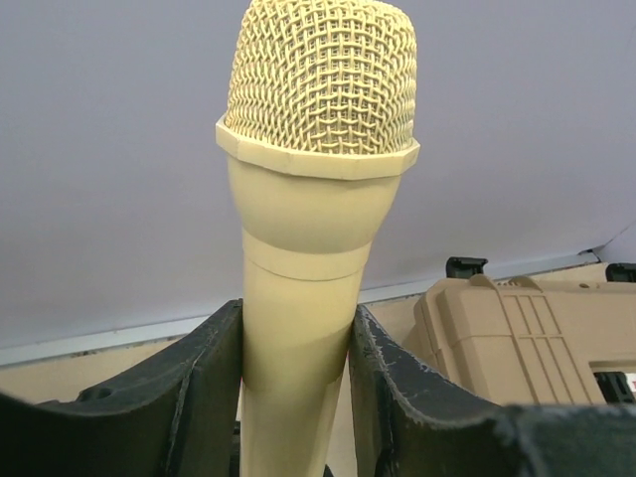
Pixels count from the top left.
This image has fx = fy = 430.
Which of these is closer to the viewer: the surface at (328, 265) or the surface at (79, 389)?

surface at (328, 265)

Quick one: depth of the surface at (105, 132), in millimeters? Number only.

326

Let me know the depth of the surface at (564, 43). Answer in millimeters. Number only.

373

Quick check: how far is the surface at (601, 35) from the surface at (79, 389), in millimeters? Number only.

660

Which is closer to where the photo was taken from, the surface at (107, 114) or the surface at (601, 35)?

surface at (107, 114)

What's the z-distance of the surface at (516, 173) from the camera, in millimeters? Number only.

527

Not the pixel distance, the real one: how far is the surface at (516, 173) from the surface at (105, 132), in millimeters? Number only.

455

